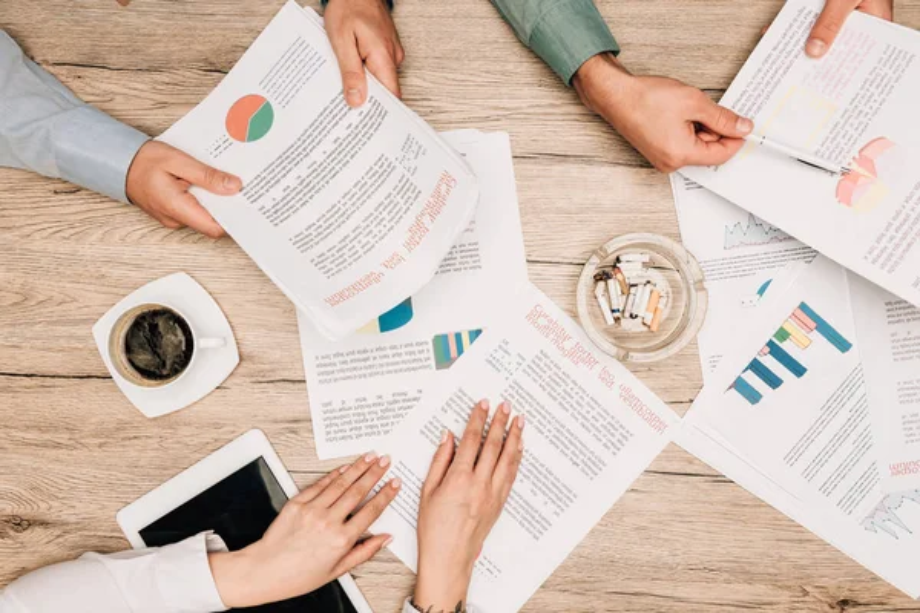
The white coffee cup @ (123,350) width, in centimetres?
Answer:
About 7.7 cm
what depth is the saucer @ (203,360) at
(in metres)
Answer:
About 0.966 m
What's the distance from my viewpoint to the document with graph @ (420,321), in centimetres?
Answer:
About 96.9 cm
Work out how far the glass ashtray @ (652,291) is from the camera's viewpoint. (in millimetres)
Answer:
About 954 mm
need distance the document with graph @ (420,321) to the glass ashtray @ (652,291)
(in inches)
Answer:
About 8.6 in
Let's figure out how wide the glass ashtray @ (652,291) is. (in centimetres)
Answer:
About 12.4 cm
